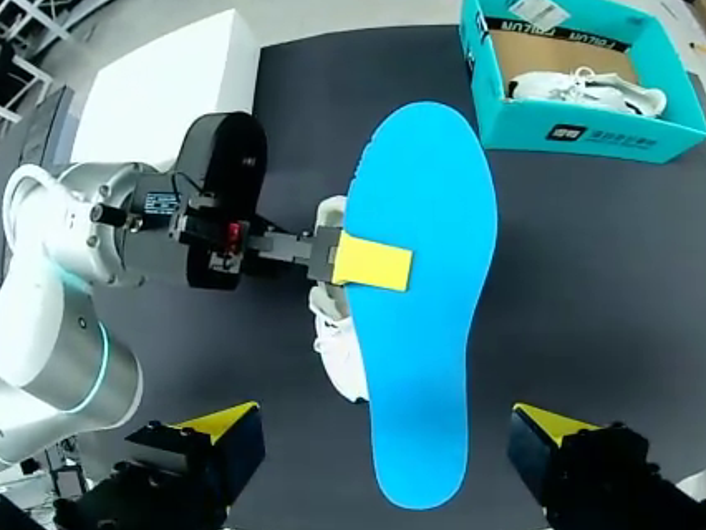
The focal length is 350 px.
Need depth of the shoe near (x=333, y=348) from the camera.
45.0 centimeters
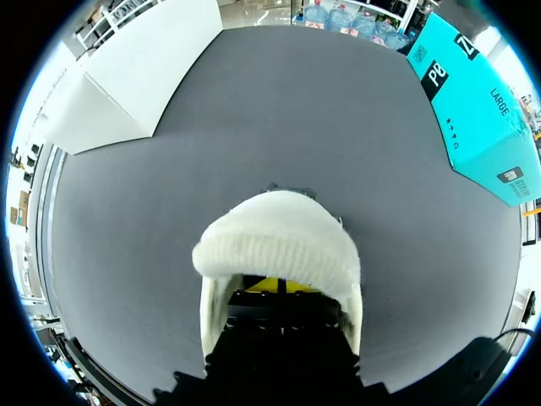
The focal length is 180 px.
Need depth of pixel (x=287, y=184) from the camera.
15.7 centimeters
